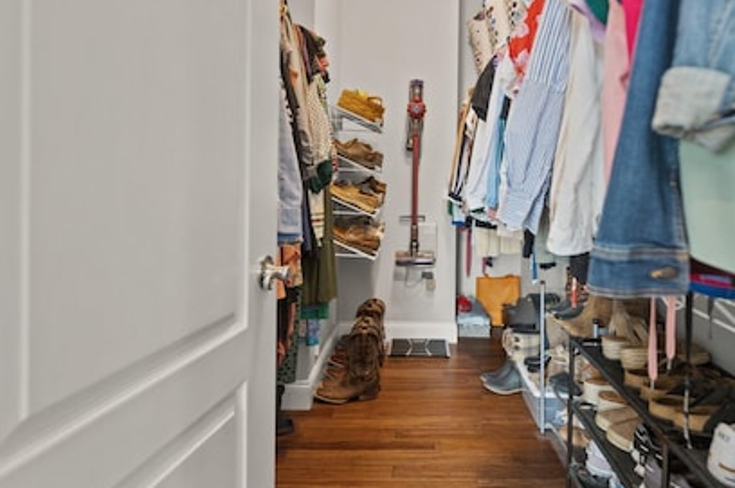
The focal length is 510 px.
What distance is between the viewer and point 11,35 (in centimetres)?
47

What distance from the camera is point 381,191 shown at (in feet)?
10.0

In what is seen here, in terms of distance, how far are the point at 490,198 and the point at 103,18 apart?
120 centimetres

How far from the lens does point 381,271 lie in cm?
345

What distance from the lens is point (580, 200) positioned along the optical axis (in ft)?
2.80

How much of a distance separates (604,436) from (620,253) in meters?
0.98

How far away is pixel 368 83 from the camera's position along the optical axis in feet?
10.9

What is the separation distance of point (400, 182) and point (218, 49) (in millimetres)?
2661

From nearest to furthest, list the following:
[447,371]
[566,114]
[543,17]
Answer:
[566,114]
[543,17]
[447,371]

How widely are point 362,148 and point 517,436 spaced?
1676mm

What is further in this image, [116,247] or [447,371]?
[447,371]

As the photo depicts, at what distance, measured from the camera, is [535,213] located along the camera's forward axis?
3.60 ft

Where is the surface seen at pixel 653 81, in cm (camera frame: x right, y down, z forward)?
(32, -18, 52)

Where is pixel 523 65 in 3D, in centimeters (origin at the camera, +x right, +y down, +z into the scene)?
(40, -45, 121)

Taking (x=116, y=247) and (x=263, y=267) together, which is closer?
(x=116, y=247)

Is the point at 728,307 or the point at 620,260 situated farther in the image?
the point at 728,307

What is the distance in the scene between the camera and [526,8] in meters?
1.32

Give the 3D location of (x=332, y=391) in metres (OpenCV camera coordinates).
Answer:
(-0.15, 0.71, 2.66)

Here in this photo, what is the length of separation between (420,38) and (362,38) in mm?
384

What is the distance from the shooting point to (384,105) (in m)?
3.33

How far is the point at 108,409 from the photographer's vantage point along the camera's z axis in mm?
622

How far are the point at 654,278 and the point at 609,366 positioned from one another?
2.85 feet

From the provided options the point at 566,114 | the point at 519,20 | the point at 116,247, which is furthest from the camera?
the point at 519,20
